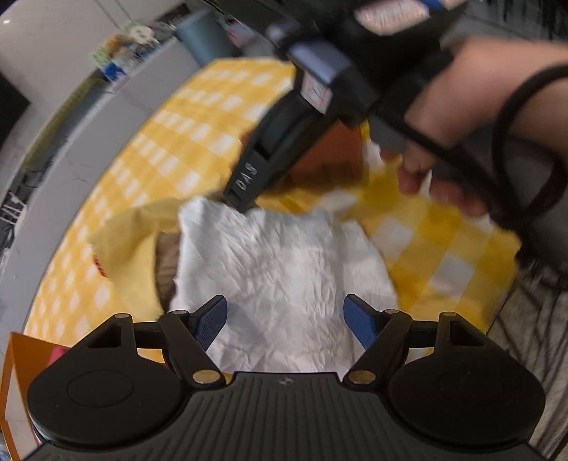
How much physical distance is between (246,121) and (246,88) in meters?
0.075

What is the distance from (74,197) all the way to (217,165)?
1422 millimetres

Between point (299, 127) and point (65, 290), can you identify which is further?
point (65, 290)

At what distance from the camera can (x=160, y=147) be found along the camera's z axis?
11.95 inches

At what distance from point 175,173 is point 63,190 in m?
1.358

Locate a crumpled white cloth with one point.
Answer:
(280, 270)

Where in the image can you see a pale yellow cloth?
(124,234)

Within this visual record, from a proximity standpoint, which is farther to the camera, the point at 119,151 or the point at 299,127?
the point at 119,151

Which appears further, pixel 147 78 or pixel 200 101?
pixel 147 78

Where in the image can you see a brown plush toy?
[167,262]

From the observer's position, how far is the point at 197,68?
1274 mm

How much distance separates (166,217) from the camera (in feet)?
0.693

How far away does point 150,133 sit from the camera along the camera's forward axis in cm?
33.9

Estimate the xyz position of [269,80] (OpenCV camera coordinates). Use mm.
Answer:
(-19, -191, 283)

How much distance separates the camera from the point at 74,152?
3.328 ft

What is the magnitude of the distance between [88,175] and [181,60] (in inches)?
32.66

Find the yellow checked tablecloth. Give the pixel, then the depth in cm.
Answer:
[185,142], 28.4 cm

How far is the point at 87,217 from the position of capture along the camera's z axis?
1.031 feet

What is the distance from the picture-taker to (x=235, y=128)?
0.850 feet

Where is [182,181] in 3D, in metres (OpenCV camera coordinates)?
(-0.105, -0.057, 0.253)

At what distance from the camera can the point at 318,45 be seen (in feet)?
0.212
